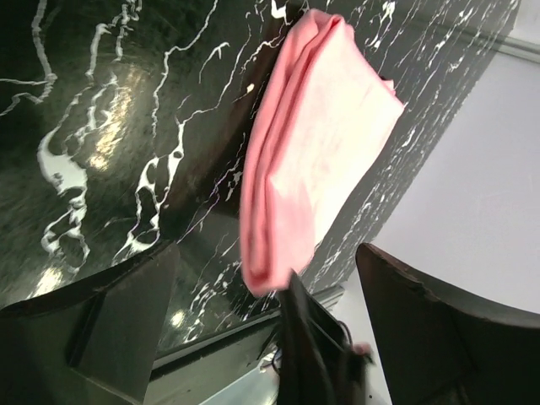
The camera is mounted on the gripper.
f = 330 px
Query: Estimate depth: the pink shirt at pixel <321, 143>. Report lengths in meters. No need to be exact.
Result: Approx. 0.29m.
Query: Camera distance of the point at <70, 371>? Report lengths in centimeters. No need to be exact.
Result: Approx. 7cm.
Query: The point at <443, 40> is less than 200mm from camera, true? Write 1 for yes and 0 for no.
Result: 0
